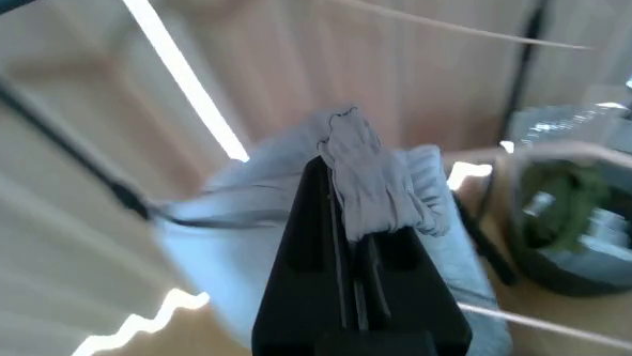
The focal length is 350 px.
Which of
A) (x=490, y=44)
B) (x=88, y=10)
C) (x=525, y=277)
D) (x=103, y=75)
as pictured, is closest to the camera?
(x=88, y=10)

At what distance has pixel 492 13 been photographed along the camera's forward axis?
31.79 inches

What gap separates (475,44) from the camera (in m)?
0.858

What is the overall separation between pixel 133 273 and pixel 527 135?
116.6 centimetres

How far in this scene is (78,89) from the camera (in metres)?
0.594

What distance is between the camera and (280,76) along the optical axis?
0.709 meters

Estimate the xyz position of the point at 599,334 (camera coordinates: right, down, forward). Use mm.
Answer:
(790, 437, 976)

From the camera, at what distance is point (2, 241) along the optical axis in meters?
0.784

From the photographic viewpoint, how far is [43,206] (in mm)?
705

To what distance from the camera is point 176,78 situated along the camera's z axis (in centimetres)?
61.1

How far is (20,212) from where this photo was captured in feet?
2.411

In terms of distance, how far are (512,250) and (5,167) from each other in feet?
4.253

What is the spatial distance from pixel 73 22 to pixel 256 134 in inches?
14.75

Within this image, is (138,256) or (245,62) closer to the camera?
(245,62)

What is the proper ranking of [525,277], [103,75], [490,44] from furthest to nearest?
[525,277], [490,44], [103,75]

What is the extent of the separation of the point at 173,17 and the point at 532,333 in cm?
118.7

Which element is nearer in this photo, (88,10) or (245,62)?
(88,10)

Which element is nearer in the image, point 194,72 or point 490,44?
point 194,72

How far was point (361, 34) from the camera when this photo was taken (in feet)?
2.327

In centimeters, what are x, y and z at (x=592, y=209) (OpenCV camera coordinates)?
(55.0, 6.2, 69.5)

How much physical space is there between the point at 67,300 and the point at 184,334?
41.0 cm

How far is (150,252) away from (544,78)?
127.9 cm

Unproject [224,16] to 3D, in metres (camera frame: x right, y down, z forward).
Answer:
(-0.162, -0.284, 0.612)
